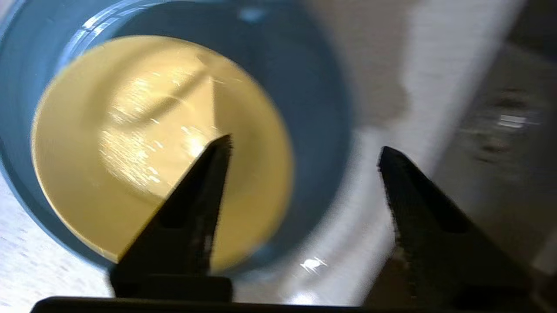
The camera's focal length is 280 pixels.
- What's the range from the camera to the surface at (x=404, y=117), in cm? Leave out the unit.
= 18.9
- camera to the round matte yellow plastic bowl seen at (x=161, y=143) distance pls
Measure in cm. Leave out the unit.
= 14.9
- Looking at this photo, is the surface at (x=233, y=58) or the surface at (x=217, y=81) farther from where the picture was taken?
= surface at (x=233, y=58)
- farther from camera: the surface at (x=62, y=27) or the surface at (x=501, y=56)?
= surface at (x=501, y=56)
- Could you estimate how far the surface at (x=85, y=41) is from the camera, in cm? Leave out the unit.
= 14.6
